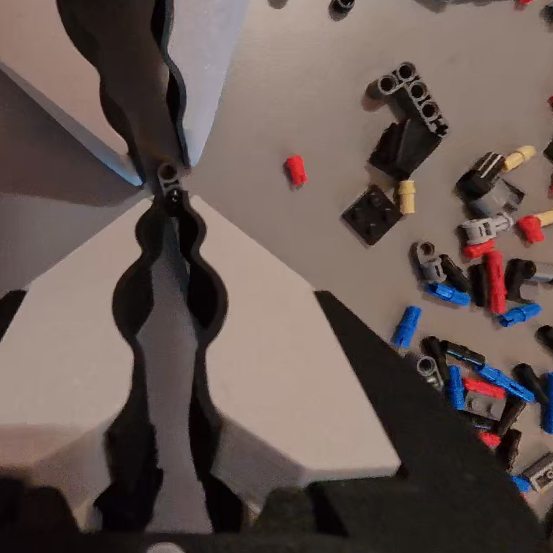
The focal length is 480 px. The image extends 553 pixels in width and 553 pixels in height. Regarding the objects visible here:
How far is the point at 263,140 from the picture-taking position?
174 mm

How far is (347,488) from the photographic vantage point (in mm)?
67

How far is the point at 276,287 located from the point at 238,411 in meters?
0.032

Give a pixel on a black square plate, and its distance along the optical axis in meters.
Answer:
(370, 213), 0.186 meters

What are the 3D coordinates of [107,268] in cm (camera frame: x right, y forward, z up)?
(-3.6, 9.5, 0.2)

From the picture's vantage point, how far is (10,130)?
14.7cm

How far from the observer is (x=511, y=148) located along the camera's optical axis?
0.201 m

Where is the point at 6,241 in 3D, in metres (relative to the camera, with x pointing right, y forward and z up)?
(-0.096, 0.151, 0.012)

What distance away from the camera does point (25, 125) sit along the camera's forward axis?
0.148 m

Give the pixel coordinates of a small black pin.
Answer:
[174, 198]

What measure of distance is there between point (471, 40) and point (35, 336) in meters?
0.188

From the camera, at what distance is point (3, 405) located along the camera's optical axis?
0.065 metres

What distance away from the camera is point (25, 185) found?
0.151m

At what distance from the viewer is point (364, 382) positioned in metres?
0.082
